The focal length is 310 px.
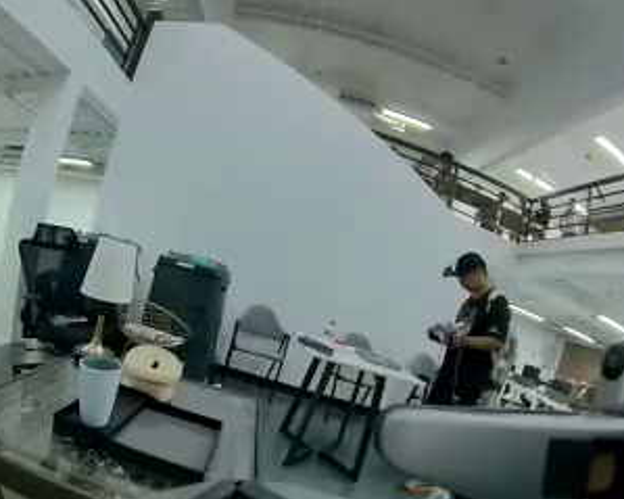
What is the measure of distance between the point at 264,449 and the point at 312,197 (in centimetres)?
229.5

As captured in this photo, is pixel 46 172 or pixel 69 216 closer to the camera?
pixel 46 172

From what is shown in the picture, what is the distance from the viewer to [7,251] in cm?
180.3

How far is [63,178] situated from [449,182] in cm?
689.9

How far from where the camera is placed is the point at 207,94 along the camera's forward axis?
314.1 centimetres

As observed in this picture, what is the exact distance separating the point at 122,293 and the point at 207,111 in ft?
9.31

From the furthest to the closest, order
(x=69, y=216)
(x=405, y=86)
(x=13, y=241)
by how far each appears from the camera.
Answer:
(x=405, y=86)
(x=69, y=216)
(x=13, y=241)

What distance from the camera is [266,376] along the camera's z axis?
2879mm

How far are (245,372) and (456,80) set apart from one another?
277.48 inches

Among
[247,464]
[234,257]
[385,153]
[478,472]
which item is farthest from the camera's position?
[385,153]

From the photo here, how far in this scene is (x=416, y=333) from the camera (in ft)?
10.49

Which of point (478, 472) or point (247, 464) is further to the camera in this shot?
point (247, 464)

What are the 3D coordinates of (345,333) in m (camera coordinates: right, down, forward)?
(0.345, 0.799, 3.065)

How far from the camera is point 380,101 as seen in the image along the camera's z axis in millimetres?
7947

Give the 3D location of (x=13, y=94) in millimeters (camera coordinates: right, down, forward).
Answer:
(-2978, -1921, 2418)

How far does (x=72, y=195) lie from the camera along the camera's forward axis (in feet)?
16.48

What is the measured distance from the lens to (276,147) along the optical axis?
3.17 metres

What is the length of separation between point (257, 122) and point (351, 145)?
0.95 m

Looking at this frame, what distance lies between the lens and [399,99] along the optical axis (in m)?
7.70

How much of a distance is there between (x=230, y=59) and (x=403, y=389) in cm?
383.3

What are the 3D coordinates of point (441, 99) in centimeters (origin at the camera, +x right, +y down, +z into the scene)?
(298.9, -344.3, 727.9)

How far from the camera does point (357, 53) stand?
6554 mm

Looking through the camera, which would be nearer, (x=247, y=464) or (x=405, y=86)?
(x=247, y=464)
